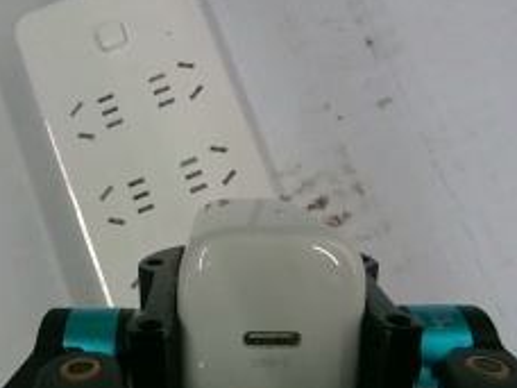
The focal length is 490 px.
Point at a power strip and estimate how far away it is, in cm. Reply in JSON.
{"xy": [153, 139], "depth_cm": 22.2}
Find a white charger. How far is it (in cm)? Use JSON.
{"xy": [273, 271], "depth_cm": 8.0}
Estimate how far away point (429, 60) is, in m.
0.243
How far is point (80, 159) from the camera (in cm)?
22.4
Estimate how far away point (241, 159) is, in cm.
21.7
